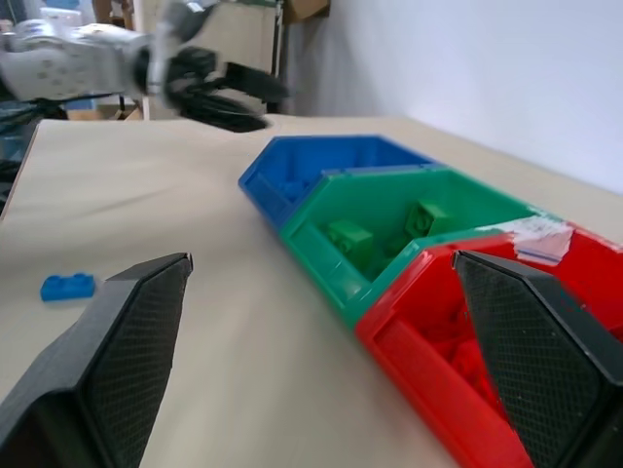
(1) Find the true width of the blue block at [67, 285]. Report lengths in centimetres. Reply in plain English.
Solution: A grasp on the blue block at [67, 285] requires a jaw opening of about 1.7 centimetres.
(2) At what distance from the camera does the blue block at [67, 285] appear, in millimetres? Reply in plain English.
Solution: The blue block at [67, 285] sits 270 millimetres from the camera.
